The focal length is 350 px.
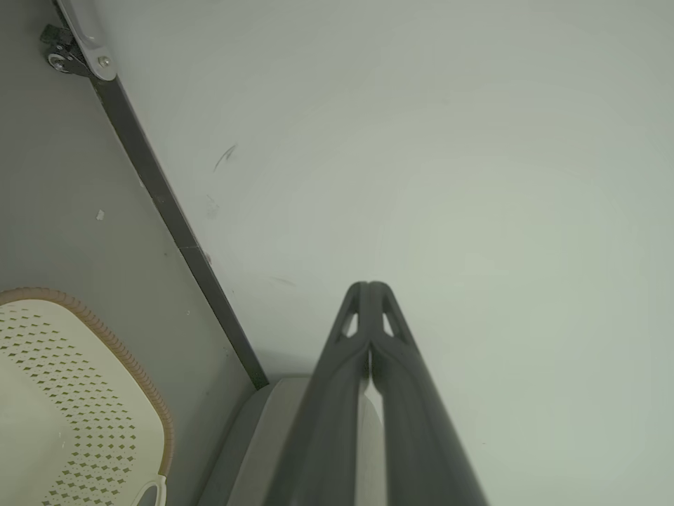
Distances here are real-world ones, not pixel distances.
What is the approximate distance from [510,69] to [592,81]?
11.2cm

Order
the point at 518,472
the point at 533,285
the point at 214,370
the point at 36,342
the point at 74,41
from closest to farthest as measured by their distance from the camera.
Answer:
the point at 36,342
the point at 74,41
the point at 533,285
the point at 214,370
the point at 518,472

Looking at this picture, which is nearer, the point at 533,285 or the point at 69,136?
the point at 69,136

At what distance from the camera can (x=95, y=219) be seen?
54.4 centimetres

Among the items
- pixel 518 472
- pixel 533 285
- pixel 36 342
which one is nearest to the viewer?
pixel 36 342

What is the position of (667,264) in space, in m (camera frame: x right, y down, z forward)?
(0.565, 0.021, 0.522)

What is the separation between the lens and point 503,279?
1.986ft

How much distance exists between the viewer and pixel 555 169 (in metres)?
0.484

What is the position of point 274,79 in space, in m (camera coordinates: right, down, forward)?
(-0.090, -0.249, 0.500)

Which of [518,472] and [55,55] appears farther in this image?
[518,472]

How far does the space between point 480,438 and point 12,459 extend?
0.910m

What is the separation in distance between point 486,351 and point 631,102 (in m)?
0.514

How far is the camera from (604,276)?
560 mm

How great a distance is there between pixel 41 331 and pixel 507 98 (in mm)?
618

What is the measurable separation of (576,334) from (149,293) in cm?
80.2

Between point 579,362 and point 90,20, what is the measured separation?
1.018 m

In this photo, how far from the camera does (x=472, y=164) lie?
0.508 metres

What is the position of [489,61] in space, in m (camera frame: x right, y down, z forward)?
(0.201, -0.254, 0.430)

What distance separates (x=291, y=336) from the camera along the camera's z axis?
79.2 centimetres

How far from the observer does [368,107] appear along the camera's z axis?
49.5cm

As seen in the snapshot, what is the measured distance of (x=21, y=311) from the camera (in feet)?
1.161

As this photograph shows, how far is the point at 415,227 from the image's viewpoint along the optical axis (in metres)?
0.585
